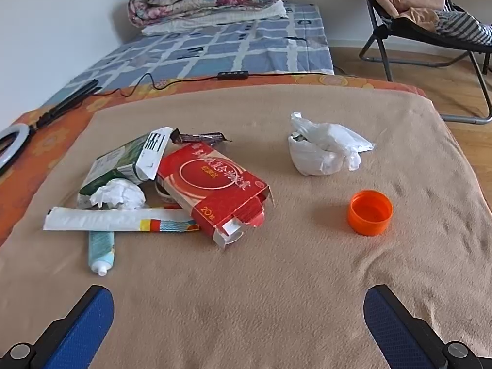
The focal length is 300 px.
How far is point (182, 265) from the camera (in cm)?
28.9
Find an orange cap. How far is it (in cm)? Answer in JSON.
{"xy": [370, 212], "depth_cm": 29.9}
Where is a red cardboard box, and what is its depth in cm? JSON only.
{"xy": [221, 196], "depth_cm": 31.4}
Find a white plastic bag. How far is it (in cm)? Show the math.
Pixel: (319, 148)
Opposite edges: (288, 139), (360, 161)
Size in the image = √((360 − 288)² + (161 − 139)²) = 75 px
Physical size ≈ 8.9 cm
Depth = focal length × physical size ÷ size in the image = 300 × 8.9 ÷ 75 = 35.6 cm
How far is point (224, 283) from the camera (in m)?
0.269
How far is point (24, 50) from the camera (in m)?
0.751
